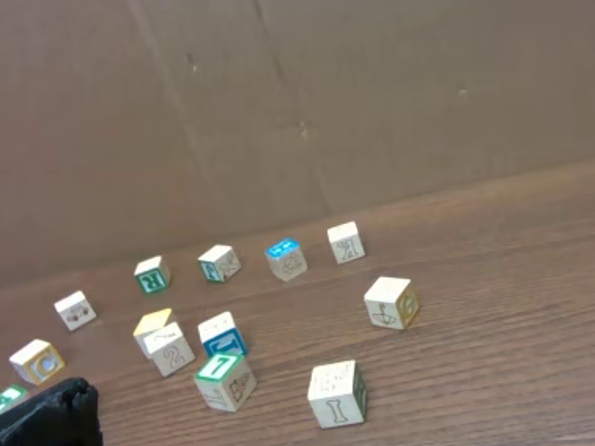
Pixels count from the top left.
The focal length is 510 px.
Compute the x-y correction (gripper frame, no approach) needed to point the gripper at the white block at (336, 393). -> left 0.8 inches and down 6.5 inches
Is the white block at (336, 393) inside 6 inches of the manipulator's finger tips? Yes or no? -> no
